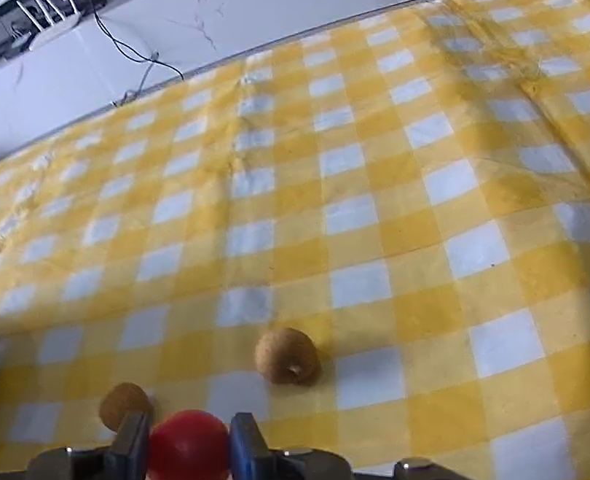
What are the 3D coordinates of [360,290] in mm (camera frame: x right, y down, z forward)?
(33, 25, 273)

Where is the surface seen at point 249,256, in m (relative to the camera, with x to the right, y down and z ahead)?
(-0.026, 0.009, 0.317)

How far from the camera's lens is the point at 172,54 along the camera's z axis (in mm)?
1663

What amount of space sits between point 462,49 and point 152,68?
4.778 ft

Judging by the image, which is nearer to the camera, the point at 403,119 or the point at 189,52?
the point at 403,119

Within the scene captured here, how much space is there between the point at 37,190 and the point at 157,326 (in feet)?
0.910

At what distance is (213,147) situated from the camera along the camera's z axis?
16.85 inches

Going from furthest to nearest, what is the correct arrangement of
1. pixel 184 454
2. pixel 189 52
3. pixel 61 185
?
pixel 189 52, pixel 61 185, pixel 184 454

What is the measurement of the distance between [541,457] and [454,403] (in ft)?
0.150

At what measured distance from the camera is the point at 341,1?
1589mm

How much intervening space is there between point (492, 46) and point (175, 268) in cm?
30.9

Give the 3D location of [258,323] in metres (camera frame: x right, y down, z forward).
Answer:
(-0.018, 0.042, 0.277)

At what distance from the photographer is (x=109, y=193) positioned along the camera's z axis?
17.05 inches

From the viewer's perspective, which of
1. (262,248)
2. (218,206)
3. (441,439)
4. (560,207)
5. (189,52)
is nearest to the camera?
(441,439)

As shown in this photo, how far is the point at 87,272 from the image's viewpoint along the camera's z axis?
362 mm

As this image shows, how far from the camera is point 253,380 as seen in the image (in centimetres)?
25.2

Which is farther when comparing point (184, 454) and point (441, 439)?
point (441, 439)

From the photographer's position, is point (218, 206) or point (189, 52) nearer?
point (218, 206)

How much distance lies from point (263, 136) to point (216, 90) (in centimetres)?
12.5

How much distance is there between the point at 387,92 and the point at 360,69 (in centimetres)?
5.3

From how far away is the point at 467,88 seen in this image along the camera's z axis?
1.191ft

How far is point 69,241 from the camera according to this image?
400 millimetres

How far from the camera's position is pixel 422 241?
28.3 centimetres
